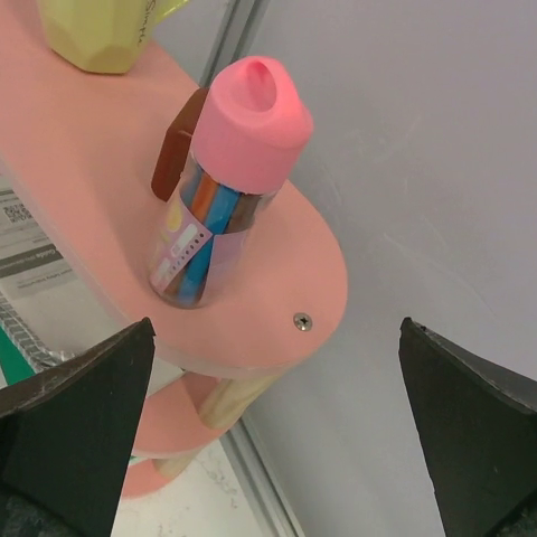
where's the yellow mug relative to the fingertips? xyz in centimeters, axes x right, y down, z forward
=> (-11.9, -17.9, 14.4)
